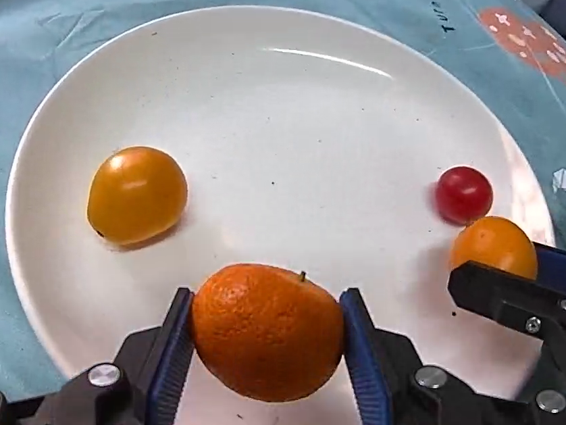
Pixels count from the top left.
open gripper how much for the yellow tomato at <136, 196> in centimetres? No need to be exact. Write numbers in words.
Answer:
Four centimetres
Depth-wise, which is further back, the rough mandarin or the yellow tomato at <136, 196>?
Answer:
The yellow tomato
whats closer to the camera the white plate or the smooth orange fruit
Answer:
The smooth orange fruit
